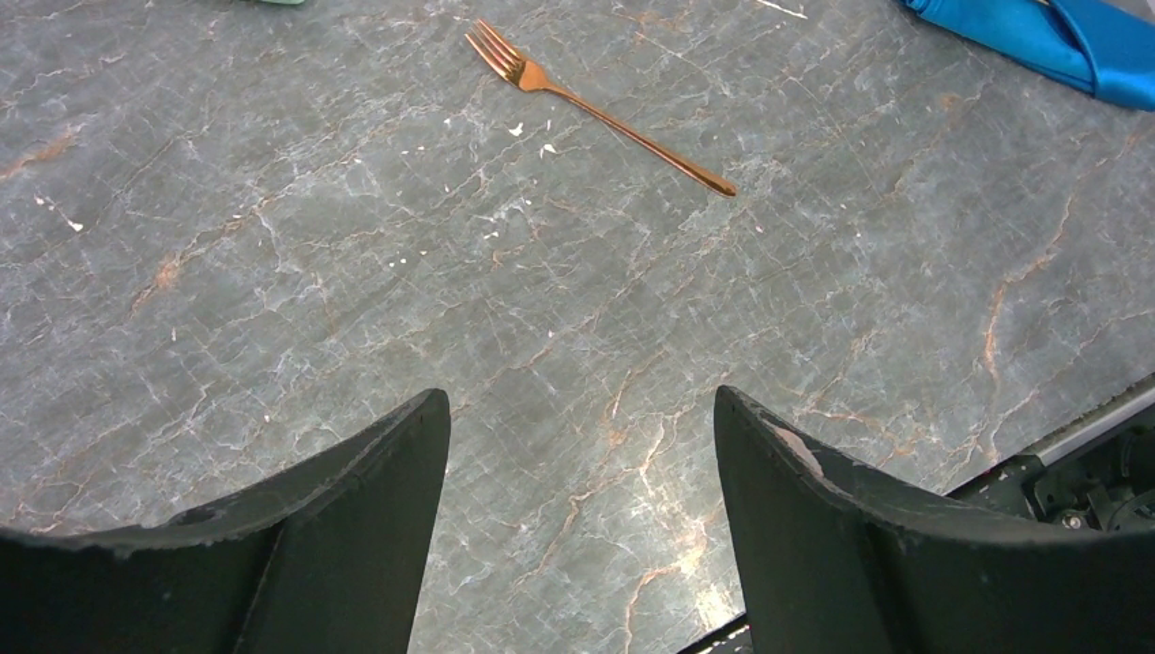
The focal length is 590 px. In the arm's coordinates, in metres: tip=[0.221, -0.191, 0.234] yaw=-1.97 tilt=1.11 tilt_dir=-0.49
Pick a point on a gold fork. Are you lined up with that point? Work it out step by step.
Gold fork: pixel (515, 67)
Where the gripper would land if lowered vertically: (518, 438)
Offset right in the picture ≈ -0.007 m
Offset up in the picture ≈ 0.252 m
Picture right, in the arm's axes = (cos(yaw), sin(yaw)) = (cos(-1.97), sin(-1.97)) = (-0.389, -0.921)
Picture up, in the arm's axes = (-sin(yaw), cos(yaw)) = (0.921, -0.389)
Move = offset right × picture right + offset up × picture up = -0.007 × (-0.389, -0.921) + 0.252 × (0.921, -0.389) = (0.235, -0.092) m
Target = tip + move = (0.221, -0.191) + (0.235, -0.092) = (0.456, -0.283) m
Distance to move = √(0.235² + (-0.092)²) = 0.252 m
Lined up (within 0.02 m)? 0.252 ≥ 0.02, so no
